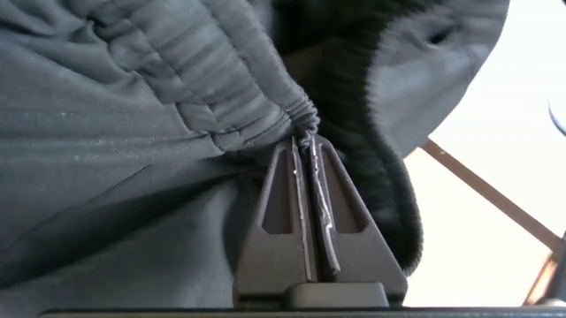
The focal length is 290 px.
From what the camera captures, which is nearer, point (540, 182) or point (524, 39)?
point (524, 39)

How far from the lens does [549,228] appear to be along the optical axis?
3.929 feet

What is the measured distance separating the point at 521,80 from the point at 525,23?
0.614 ft

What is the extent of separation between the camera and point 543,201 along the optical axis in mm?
1151

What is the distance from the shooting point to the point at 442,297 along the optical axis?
1117 mm

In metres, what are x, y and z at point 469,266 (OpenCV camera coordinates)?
(0.785, 0.453, 1.196)

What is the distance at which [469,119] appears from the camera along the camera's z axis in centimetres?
117.7

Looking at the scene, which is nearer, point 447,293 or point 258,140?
point 258,140

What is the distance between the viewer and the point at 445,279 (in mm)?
1164

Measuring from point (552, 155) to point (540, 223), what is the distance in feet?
1.18

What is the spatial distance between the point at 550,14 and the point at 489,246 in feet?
2.98

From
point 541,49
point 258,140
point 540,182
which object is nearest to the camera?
point 258,140

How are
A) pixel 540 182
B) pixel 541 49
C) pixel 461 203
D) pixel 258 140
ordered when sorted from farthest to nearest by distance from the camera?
pixel 461 203, pixel 540 182, pixel 541 49, pixel 258 140

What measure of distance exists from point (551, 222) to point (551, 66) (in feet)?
2.23

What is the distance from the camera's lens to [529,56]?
2.980ft

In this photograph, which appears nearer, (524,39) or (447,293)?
(524,39)

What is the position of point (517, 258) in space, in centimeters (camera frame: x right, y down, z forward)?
(101.2, 43.0, 122.4)

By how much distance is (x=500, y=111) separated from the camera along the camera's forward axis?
106.9 cm

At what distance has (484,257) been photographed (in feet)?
4.00

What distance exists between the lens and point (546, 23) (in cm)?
83.6

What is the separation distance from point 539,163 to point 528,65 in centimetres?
39.7

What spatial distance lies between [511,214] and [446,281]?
1.489 feet

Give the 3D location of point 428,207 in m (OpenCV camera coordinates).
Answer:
(0.662, 0.220, 1.292)
